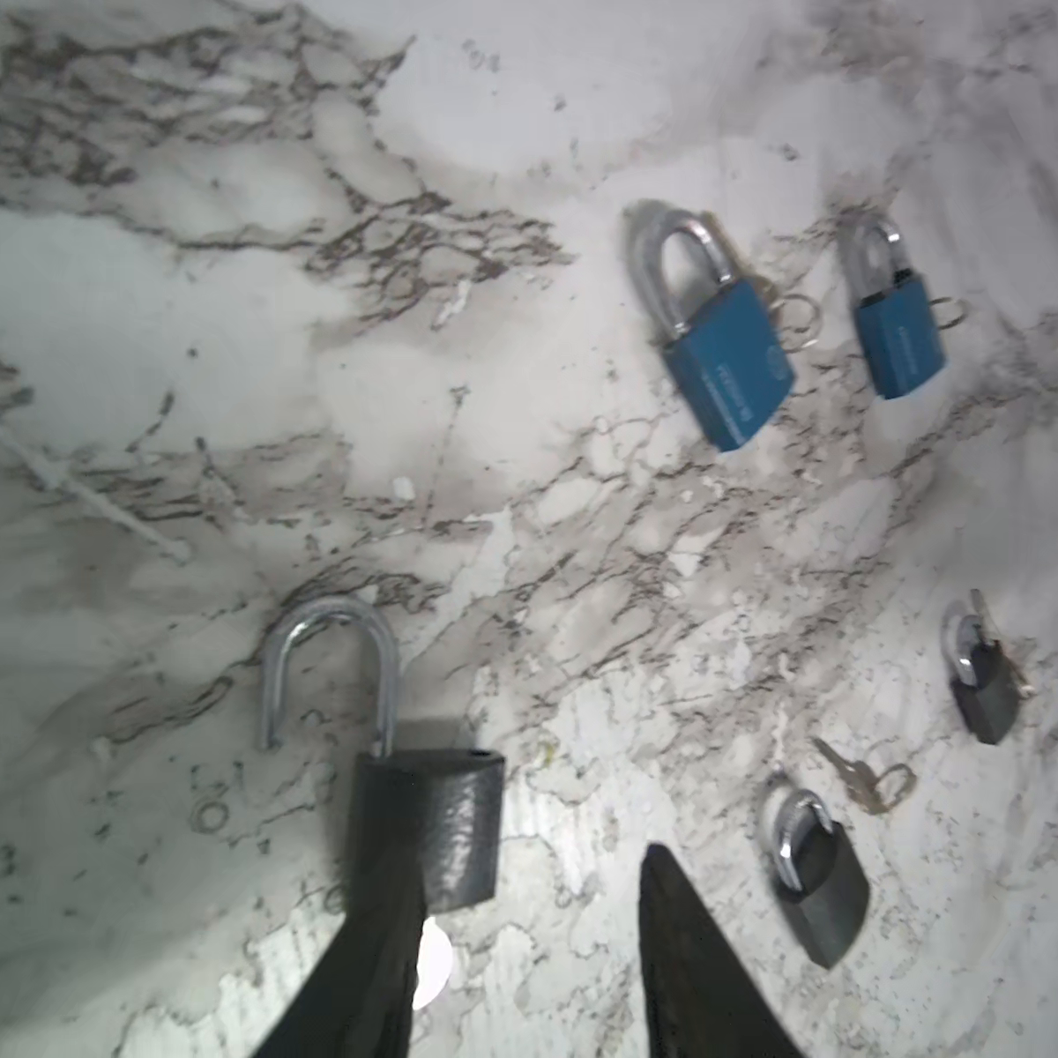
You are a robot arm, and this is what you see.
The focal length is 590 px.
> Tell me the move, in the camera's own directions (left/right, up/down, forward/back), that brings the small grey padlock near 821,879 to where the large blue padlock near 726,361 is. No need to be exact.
4 centimetres left, 15 centimetres up, 2 centimetres back.
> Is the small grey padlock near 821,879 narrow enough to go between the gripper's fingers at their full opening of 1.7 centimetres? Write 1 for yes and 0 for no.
0
